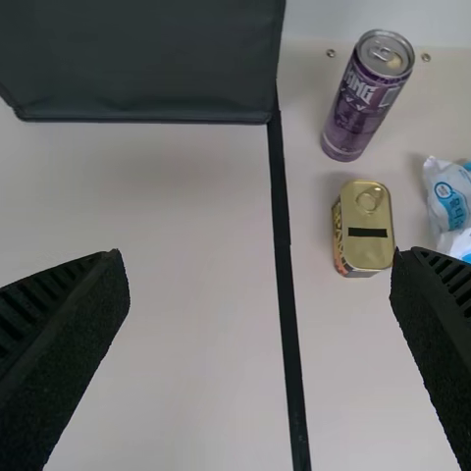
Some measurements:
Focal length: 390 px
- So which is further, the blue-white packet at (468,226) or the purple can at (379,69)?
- the blue-white packet
